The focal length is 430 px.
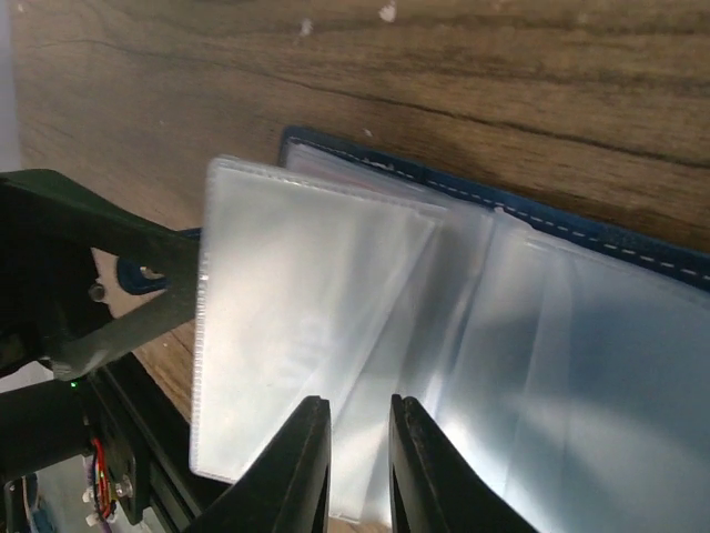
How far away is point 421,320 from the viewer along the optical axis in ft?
0.349

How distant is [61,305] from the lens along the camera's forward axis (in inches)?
5.16

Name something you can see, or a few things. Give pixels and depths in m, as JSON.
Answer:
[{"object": "card holder", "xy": [599, 233], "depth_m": 0.081}]

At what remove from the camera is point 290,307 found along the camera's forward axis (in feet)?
0.338

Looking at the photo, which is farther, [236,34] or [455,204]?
[236,34]

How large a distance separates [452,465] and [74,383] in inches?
14.07

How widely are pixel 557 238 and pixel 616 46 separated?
36 millimetres

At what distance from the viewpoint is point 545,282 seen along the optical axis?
0.287 feet

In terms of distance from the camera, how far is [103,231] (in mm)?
113

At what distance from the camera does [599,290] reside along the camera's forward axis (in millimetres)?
80

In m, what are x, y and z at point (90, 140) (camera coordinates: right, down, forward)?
(-0.177, -0.085, 0.290)

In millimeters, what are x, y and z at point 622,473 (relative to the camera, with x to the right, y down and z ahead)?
(50, 38, 79)

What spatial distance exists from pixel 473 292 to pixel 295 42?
0.097m

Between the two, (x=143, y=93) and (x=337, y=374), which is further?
(x=143, y=93)

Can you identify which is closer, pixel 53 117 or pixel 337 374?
pixel 337 374

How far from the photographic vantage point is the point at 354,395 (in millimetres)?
113

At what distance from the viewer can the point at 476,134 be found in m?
0.099

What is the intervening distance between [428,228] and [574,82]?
1.60 inches
